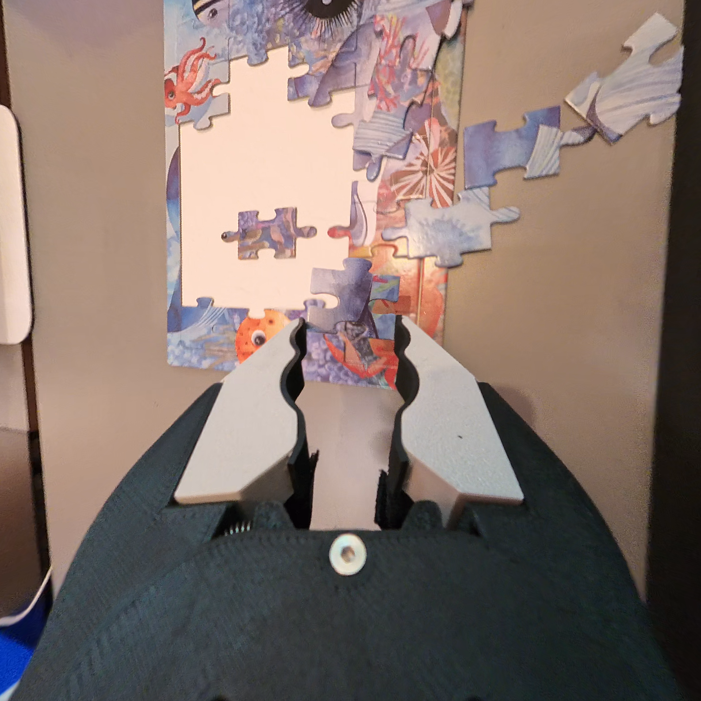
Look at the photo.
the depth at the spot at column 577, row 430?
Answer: 0.162 meters
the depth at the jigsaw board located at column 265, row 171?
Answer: 0.207 meters
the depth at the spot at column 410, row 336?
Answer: 0.115 meters
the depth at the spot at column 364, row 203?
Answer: 0.187 meters
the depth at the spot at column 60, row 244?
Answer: 0.274 meters
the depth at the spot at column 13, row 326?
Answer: 0.296 meters
